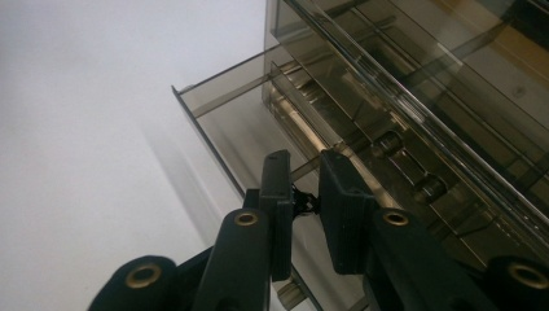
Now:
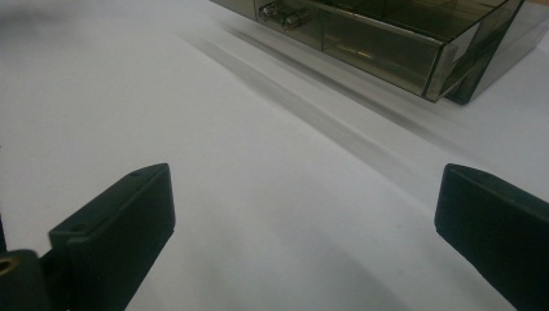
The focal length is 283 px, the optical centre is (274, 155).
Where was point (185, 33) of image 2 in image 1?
[157, 127]
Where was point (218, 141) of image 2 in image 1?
out of view
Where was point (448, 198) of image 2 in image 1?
on the gripper
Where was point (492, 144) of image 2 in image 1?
out of view
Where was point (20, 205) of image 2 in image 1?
out of view
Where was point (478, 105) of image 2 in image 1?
out of view
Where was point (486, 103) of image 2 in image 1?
out of view
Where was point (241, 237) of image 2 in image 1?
out of view
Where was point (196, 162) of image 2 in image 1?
out of view
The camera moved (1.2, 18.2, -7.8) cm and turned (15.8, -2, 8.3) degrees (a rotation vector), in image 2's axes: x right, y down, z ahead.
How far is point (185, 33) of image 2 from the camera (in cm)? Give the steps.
Same point in image 1: (157, 127)
Lens distortion: small
With the camera's turn undone = (157, 127) rotated by (-15.8, 2, -8.3) degrees = (169, 222)
Disparity in y = 222 - 33 = 189 px
Pixels from centre = 222 - 155 = 67 px
Depth = (focal length * move down - pixels from centre * move ahead) / disparity = (283 * 18.2 - 67 * (-7.8)) / 189 = (5150.6 - (-522.6)) / 189 = 5673.2 / 189 = 30.0 cm
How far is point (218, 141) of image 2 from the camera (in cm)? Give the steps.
Same point in image 1: out of view, so can't triangulate
Estimated depth ~ 18.0 cm
